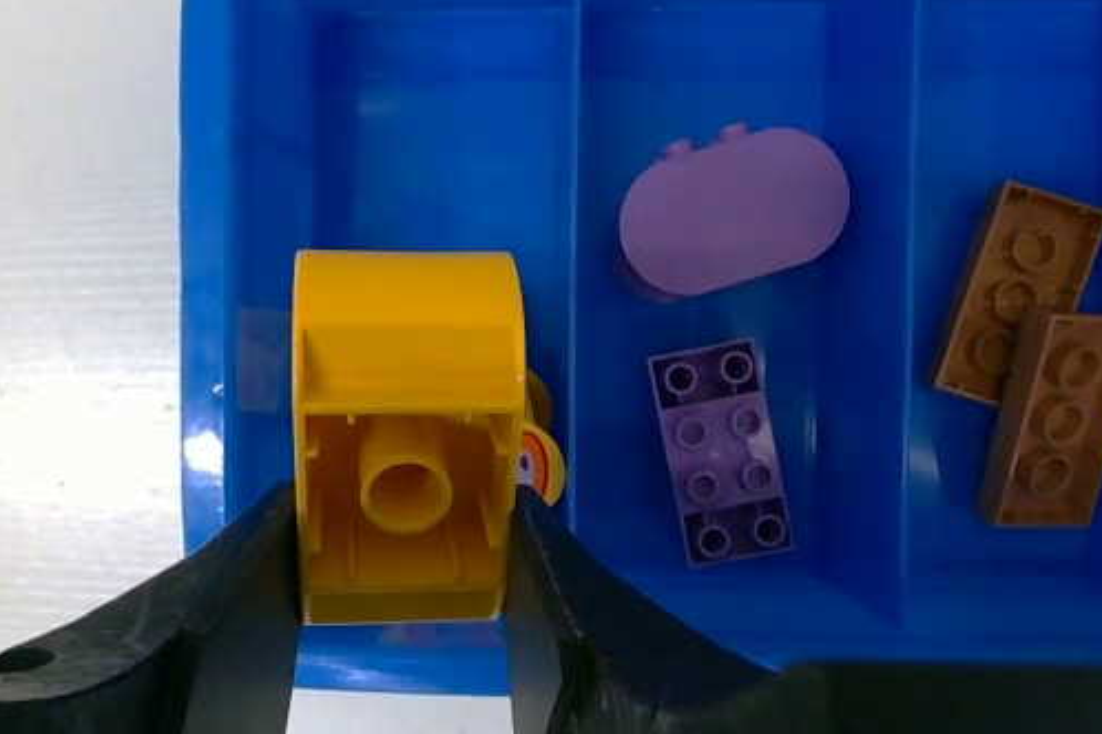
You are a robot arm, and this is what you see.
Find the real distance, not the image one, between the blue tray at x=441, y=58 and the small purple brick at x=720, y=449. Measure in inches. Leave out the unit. 5.8
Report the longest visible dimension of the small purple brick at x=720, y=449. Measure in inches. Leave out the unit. 2.4
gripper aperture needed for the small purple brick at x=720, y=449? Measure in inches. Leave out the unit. 1.2
